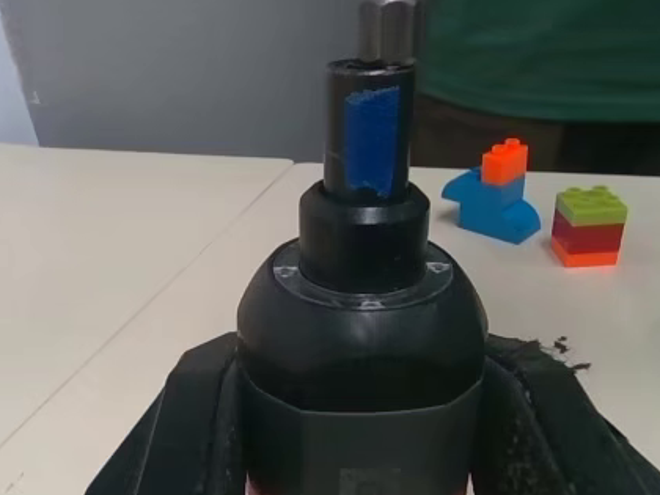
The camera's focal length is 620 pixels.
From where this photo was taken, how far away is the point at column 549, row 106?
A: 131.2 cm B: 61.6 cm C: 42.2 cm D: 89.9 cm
B
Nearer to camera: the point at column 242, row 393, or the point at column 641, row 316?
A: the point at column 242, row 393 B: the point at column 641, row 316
A
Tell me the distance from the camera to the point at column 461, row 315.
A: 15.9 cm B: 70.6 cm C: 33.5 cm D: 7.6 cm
D
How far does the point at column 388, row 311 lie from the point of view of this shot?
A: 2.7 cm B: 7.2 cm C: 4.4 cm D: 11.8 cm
B
